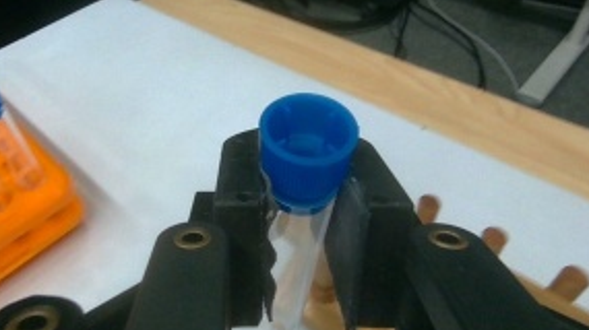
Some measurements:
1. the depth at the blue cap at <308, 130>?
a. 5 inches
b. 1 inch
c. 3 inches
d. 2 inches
c
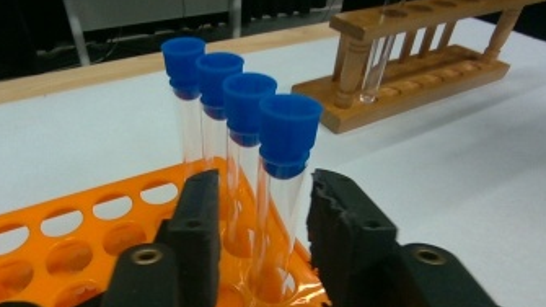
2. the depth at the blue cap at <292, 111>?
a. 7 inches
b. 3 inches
b
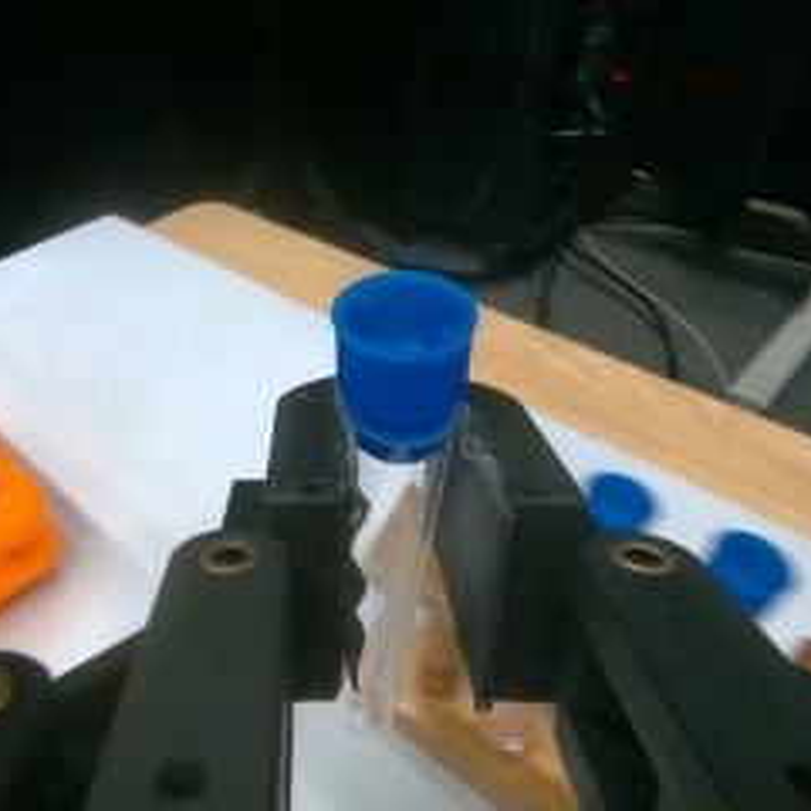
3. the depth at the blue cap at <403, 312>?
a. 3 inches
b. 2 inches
a
